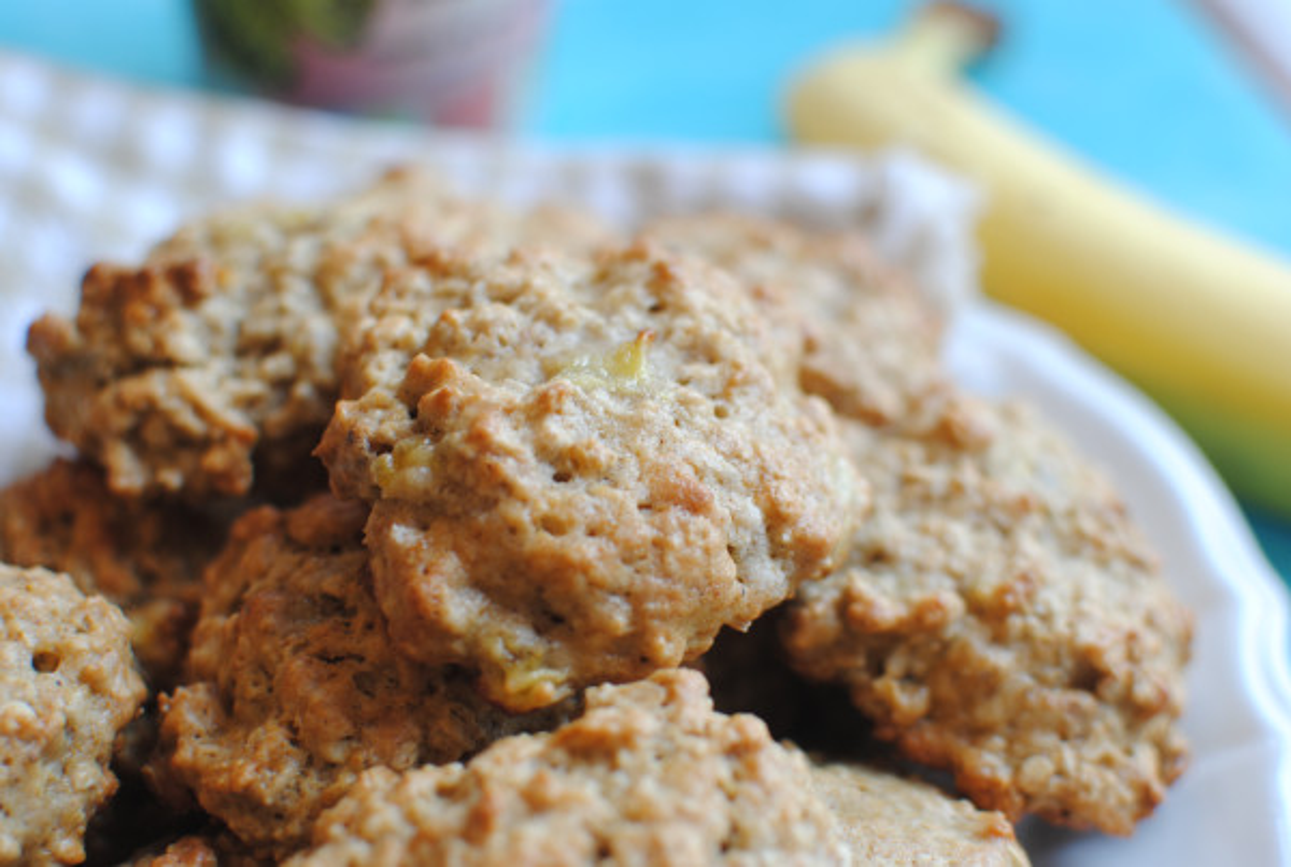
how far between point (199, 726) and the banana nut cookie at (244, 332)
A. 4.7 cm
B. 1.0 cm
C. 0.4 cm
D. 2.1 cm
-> A
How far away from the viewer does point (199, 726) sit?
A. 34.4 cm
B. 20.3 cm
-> B
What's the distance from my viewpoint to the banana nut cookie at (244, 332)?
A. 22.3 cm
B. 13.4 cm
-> A
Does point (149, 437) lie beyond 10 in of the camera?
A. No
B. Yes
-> A
